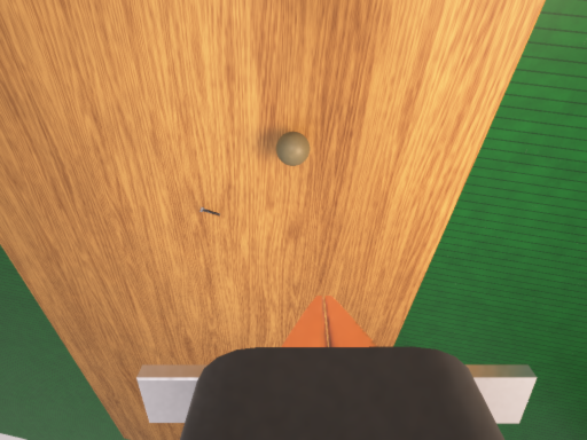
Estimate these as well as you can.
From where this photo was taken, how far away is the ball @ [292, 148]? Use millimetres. 446 millimetres
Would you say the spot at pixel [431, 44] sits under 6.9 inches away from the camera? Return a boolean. False
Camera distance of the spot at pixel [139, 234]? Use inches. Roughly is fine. 26 inches
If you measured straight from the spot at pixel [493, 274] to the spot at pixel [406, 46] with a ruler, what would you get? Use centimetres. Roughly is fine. 122 centimetres
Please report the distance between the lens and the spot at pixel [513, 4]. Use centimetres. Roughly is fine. 35 centimetres
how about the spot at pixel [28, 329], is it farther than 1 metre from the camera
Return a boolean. True
